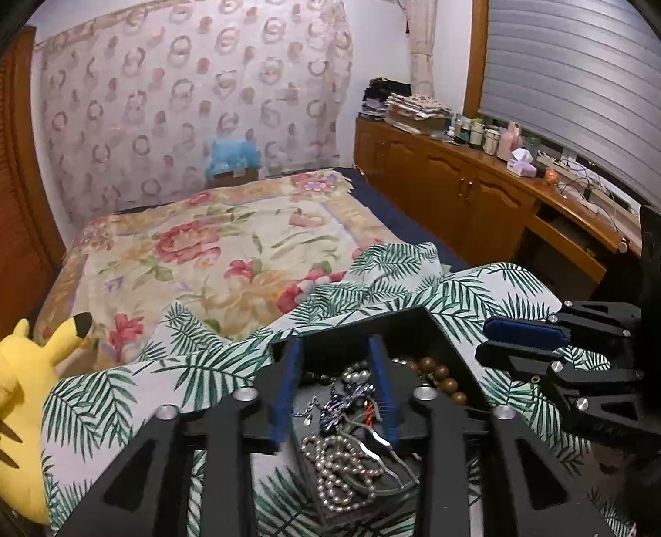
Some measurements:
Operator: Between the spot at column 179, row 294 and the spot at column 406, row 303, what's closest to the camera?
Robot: spot at column 406, row 303
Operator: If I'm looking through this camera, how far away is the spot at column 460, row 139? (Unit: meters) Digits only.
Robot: 1.413
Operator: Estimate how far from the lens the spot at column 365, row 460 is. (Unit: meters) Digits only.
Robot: 0.151
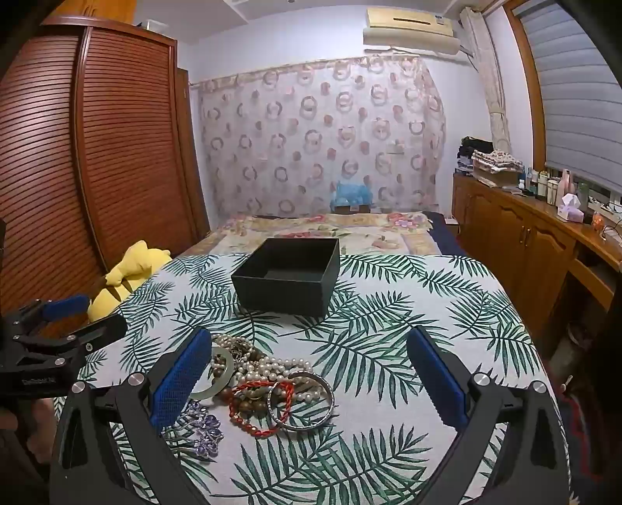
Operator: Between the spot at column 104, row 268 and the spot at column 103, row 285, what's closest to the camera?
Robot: spot at column 103, row 285
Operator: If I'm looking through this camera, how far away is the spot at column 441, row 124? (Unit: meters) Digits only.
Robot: 1.666
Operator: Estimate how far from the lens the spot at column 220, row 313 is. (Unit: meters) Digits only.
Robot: 0.337
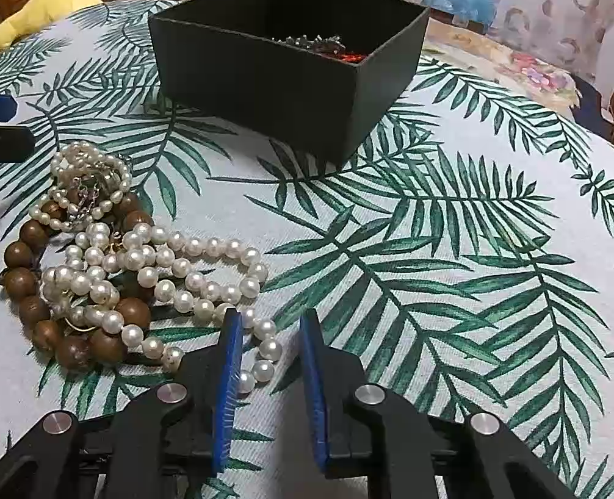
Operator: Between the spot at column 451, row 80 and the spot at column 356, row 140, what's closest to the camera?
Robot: spot at column 356, row 140
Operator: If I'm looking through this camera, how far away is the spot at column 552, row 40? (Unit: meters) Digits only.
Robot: 1.424
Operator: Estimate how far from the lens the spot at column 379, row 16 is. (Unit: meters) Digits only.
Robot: 0.221
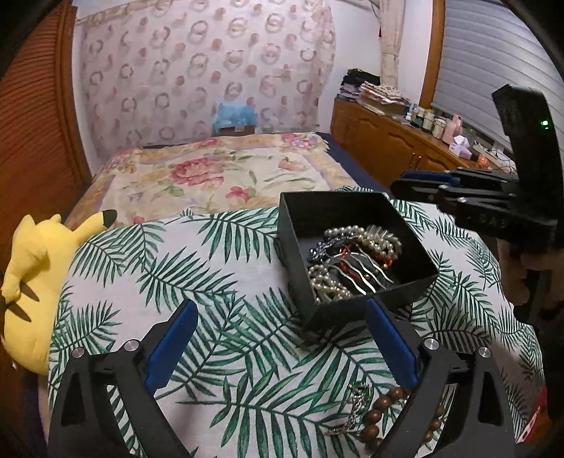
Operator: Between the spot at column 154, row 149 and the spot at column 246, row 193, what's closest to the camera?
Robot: spot at column 246, row 193
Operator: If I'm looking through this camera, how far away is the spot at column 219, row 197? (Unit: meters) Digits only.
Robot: 0.780
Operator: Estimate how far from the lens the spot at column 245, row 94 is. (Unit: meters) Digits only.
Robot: 1.603
